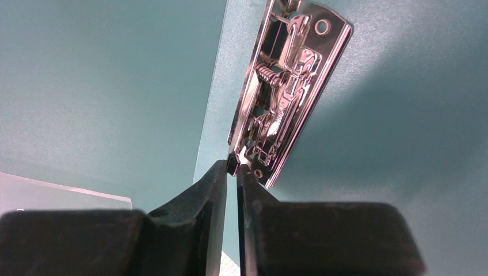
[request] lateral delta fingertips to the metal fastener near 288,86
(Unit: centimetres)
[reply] right by 2.6 centimetres
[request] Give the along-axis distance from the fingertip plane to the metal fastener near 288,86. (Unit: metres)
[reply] 0.005 metres
